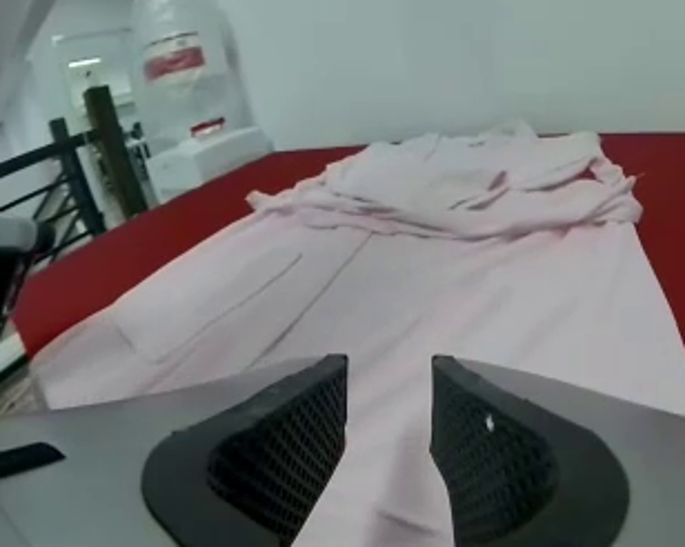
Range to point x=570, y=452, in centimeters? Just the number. 5.8
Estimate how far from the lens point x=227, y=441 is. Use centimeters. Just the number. 6.7
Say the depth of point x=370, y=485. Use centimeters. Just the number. 16.2
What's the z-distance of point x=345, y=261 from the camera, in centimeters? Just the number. 34.6
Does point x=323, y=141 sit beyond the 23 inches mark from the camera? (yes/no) yes
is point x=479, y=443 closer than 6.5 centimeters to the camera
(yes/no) no
